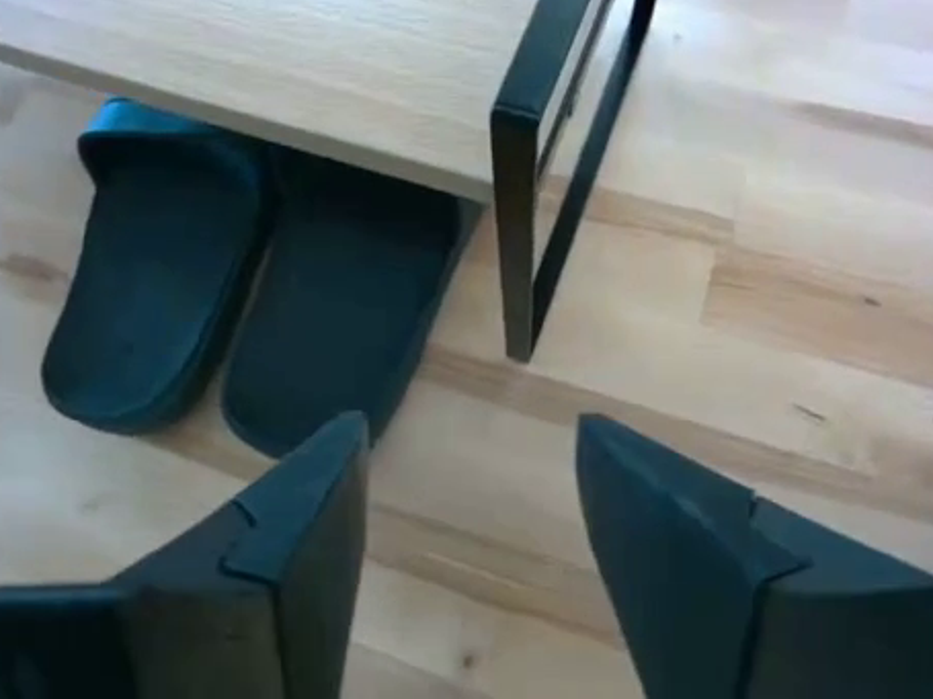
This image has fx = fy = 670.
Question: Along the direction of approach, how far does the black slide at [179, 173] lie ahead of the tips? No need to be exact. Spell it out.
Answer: twenty-three centimetres

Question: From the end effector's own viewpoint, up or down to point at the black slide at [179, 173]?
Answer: up

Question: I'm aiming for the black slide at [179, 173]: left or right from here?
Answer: left

